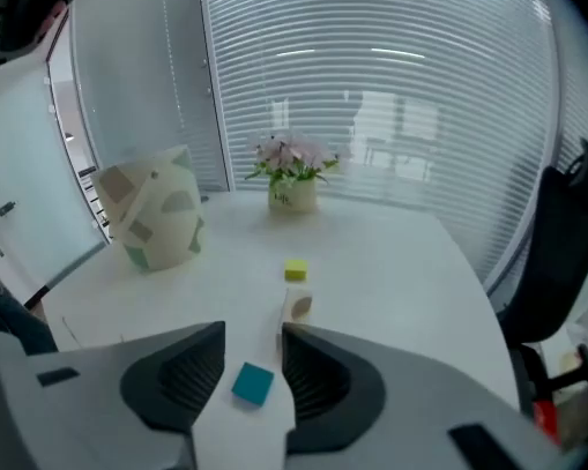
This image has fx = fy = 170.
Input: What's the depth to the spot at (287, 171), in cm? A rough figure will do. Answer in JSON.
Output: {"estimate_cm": 35}
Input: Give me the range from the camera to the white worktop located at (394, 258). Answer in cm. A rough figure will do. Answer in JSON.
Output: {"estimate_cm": 29}
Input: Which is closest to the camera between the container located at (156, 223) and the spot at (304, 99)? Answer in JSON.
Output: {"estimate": "container located at (156, 223)"}
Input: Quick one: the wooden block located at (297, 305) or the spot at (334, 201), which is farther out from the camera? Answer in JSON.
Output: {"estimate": "spot at (334, 201)"}
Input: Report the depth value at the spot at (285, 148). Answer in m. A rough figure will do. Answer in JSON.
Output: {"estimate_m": 0.33}
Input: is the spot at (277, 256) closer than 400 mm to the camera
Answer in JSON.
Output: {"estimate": true}
